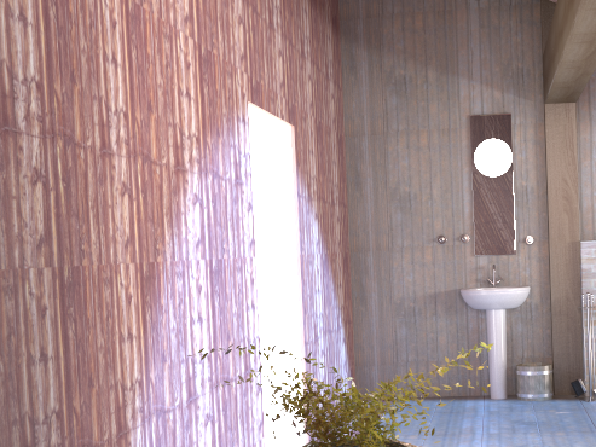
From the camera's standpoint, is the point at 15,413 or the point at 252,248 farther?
the point at 252,248

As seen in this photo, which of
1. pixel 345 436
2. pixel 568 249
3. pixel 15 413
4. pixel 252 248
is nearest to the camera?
pixel 345 436

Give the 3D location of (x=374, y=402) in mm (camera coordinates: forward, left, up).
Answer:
(2910, -209, -493)

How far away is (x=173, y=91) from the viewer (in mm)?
4660

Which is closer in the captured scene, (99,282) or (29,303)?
(29,303)

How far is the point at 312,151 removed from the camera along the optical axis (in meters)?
7.82

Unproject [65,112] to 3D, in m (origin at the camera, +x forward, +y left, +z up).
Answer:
(3.52, 0.74, 0.35)

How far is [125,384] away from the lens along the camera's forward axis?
12.7 feet

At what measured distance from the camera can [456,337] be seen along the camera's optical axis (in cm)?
917

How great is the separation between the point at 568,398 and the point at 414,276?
168 cm

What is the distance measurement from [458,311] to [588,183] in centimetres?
154

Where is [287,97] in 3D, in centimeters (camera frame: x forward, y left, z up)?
(702, 7, 81)

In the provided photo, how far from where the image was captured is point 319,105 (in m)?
8.22

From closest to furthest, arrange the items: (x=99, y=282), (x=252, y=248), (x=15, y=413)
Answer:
(x=15, y=413) < (x=99, y=282) < (x=252, y=248)

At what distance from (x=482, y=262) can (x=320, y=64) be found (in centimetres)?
224

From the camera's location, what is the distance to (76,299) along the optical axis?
11.5ft

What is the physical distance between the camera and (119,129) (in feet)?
13.1

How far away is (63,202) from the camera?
3451 millimetres

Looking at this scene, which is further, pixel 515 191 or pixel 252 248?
pixel 515 191

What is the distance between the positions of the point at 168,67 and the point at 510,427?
4.08 m

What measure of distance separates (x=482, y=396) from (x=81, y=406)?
6.08 m

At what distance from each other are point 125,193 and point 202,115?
1.16 meters

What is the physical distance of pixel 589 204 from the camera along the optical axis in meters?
8.99
